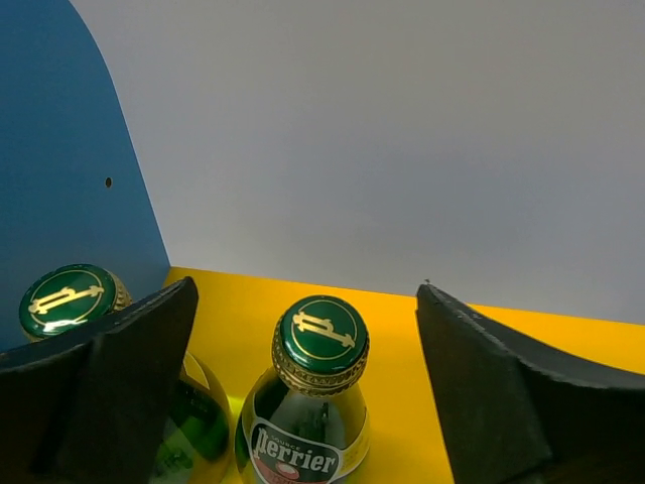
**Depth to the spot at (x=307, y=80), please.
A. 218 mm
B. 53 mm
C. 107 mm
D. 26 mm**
A

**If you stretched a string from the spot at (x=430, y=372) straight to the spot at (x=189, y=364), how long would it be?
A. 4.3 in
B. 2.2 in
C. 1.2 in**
A

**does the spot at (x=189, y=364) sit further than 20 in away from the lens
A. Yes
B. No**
B

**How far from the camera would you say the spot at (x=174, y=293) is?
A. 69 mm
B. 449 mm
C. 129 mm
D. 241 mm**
C

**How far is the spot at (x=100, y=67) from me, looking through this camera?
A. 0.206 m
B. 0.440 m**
A

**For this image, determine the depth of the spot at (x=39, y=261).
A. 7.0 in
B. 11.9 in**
A

